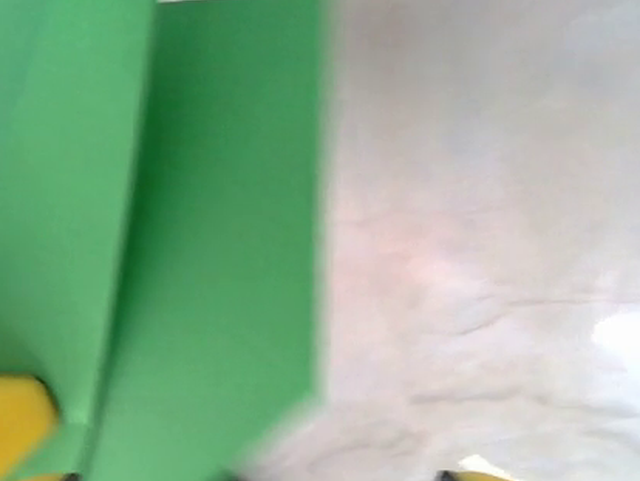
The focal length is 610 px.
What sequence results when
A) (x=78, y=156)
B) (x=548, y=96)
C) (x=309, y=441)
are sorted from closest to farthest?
(x=78, y=156) < (x=548, y=96) < (x=309, y=441)

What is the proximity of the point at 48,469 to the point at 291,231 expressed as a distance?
0.320 feet

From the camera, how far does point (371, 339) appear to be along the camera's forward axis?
0.957 ft

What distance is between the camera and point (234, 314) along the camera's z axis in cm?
14.9

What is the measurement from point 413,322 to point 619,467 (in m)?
0.092

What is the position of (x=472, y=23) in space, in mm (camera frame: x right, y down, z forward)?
(47, -68, 202)

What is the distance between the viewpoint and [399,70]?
231 mm

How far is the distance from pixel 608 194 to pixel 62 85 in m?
0.150

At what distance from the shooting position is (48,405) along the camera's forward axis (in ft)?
0.519

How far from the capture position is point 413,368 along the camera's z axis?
0.273 m

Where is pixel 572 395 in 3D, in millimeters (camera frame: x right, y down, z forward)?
(84, 52, 211)

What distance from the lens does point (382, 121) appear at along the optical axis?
24.6 centimetres

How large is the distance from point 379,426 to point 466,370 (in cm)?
7.7

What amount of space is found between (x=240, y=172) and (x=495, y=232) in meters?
0.109

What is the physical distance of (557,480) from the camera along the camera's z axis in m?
0.226

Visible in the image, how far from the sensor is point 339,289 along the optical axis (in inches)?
11.85

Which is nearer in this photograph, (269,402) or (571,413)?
(269,402)

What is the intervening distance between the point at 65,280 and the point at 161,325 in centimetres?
2.7

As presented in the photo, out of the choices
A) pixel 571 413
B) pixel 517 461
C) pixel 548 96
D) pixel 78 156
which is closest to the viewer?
pixel 78 156

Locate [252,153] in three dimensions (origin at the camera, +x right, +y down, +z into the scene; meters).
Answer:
(-0.016, -0.020, 0.143)

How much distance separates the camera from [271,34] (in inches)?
5.50

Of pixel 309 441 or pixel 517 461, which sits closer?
pixel 517 461

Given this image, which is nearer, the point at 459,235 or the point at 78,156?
the point at 78,156
